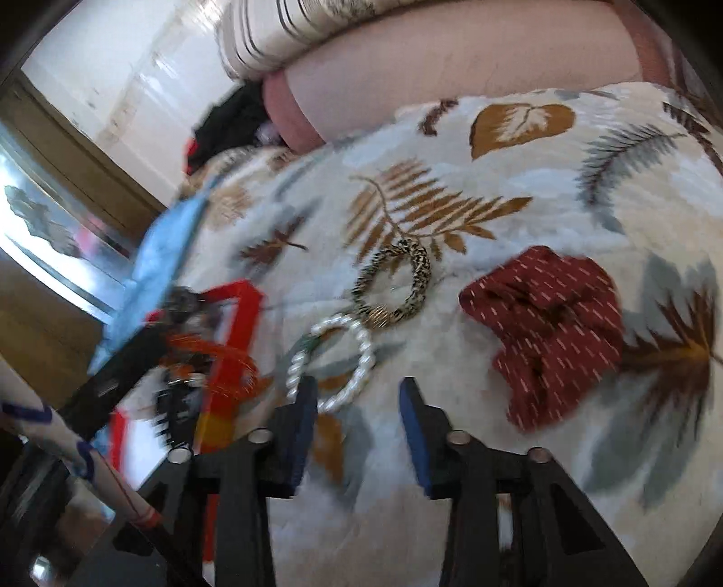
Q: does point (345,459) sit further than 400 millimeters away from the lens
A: Nope
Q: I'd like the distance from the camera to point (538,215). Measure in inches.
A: 6.2
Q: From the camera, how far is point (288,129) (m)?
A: 0.450
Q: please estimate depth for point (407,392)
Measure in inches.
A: 4.3
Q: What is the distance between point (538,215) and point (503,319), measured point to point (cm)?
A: 9.9
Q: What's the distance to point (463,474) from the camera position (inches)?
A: 2.4
